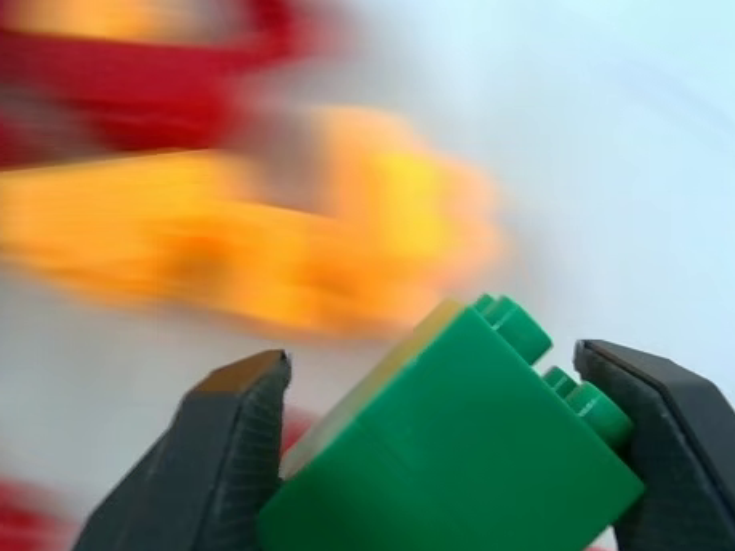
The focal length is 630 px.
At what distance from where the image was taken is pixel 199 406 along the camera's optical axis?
7.8 centimetres

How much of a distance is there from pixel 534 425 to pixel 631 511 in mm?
19

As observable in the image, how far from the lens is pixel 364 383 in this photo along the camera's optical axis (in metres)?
0.093

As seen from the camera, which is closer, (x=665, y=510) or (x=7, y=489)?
(x=665, y=510)

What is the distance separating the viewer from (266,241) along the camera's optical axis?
5.70 inches

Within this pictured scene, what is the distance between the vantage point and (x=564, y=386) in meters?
0.082

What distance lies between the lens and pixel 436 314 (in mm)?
93

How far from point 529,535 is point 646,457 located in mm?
18

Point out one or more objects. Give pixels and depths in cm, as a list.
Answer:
- green block (453,489): 7.7 cm

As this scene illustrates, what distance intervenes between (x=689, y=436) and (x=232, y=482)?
0.051 meters

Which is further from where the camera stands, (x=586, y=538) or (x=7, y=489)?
(x=7, y=489)

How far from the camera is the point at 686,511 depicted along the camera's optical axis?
65mm

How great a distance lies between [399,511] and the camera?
77 millimetres

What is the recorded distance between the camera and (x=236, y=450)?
71mm

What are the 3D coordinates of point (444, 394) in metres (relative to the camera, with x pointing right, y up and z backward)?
(0.010, -0.015, -0.078)

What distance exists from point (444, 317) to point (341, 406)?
0.87 inches

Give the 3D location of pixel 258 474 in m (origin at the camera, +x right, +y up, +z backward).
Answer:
(-0.014, -0.026, -0.080)
